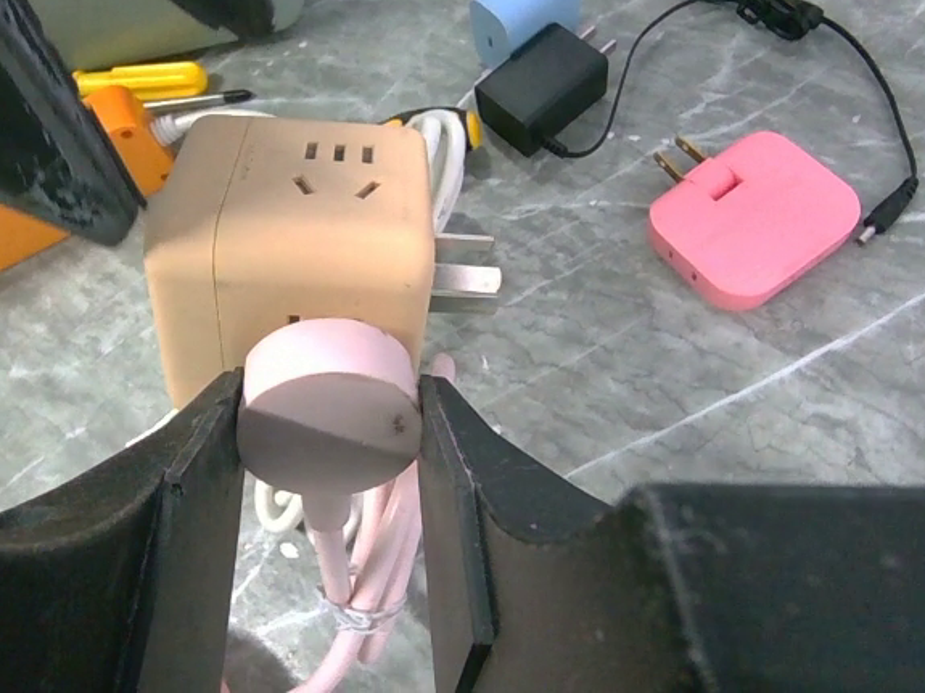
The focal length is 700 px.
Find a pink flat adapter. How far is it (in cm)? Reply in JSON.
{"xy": [758, 221], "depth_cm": 26.6}
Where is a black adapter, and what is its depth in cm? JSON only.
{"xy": [541, 90], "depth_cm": 30.2}
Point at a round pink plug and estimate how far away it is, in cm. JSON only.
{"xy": [327, 420], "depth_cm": 12.7}
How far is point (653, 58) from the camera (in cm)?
32.4
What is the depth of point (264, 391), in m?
0.123
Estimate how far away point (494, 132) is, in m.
0.330
